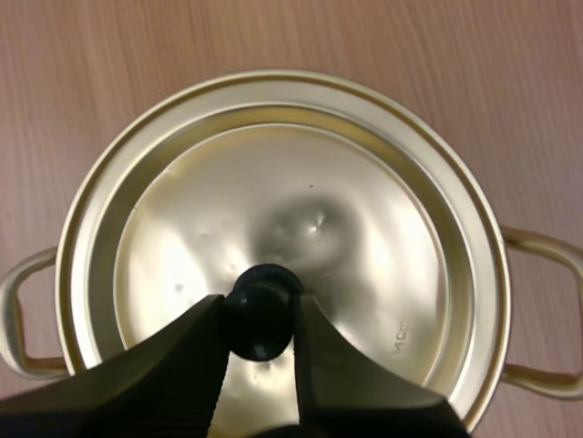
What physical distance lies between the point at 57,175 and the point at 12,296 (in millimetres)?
114

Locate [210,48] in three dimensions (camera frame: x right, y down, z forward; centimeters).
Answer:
(-5.3, -10.2, 21.3)

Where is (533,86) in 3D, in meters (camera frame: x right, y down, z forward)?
(0.125, -0.070, 0.187)

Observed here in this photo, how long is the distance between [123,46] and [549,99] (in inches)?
9.85

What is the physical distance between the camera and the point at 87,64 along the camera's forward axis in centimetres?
22.6

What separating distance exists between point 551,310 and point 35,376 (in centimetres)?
24.9

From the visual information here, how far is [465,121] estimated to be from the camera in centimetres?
19.3

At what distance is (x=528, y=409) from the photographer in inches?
7.64

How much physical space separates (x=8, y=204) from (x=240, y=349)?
22.3 cm

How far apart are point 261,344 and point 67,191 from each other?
0.191 m

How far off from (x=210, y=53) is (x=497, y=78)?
164 millimetres

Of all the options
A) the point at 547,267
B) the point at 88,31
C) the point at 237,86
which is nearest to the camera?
the point at 237,86

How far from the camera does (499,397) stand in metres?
0.196

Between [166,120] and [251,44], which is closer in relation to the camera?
[166,120]

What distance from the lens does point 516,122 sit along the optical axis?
189mm

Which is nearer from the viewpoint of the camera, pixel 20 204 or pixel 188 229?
pixel 188 229

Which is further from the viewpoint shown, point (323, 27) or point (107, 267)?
point (323, 27)

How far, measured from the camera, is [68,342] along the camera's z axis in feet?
0.459

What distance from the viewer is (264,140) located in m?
0.144

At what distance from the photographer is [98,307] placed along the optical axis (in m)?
0.145

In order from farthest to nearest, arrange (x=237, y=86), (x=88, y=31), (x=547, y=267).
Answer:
(x=88, y=31), (x=547, y=267), (x=237, y=86)

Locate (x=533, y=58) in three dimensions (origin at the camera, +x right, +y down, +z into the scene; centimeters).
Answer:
(12.5, -8.5, 18.6)

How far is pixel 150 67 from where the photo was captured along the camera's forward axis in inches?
8.63
